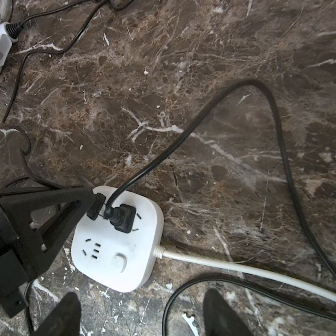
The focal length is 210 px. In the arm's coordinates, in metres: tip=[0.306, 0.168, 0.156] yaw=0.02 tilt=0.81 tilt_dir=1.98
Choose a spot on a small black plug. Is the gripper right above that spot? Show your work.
Small black plug: at (93, 210)
Going straight down, the gripper lands at: (191, 271)
Error right in the image ≈ -0.090 m
Error up in the image ≈ 0.056 m
Image right, in the arm's axes = (cos(yaw), sin(yaw)) = (cos(0.02), sin(0.02)) = (1.000, 0.020)
Image up, in the arm's axes = (-sin(yaw), cos(yaw)) = (-0.020, 1.000)
Move = error right × image right + error up × image up = -0.090 × (1.000, 0.020) + 0.056 × (-0.020, 1.000) = (-0.091, 0.054) m
Goal = tip + move = (0.306, 0.168) + (-0.091, 0.054) = (0.215, 0.222) m
Length of the move = √((-0.091)² + 0.054²) = 0.106 m
Lined up (within 0.02 m)? 0.106 ≥ 0.02, so no
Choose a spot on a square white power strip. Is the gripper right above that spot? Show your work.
Square white power strip: at (116, 256)
Going straight down, the gripper lands at: (191, 271)
Error right in the image ≈ -0.073 m
Error up in the image ≈ 0.012 m
Image right, in the arm's axes = (cos(yaw), sin(yaw)) = (cos(0.02), sin(0.02)) = (1.000, 0.020)
Image up, in the arm's axes = (-sin(yaw), cos(yaw)) = (-0.020, 1.000)
Move = error right × image right + error up × image up = -0.073 × (1.000, 0.020) + 0.012 × (-0.020, 1.000) = (-0.073, 0.011) m
Goal = tip + move = (0.306, 0.168) + (-0.073, 0.011) = (0.233, 0.179) m
Length of the move = √((-0.073)² + 0.011²) = 0.074 m
Lined up (within 0.02 m)? 0.074 ≥ 0.02, so no
